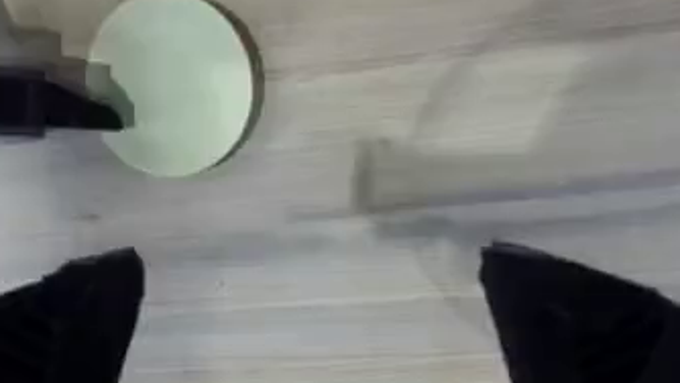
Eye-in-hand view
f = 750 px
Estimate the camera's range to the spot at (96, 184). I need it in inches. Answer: 19.3
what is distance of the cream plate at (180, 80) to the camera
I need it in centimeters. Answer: 46.1
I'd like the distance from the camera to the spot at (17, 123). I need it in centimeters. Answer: 39.9
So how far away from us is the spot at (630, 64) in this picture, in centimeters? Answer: 42.9
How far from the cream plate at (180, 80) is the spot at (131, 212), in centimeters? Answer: 9.6
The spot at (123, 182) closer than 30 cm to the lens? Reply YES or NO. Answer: NO
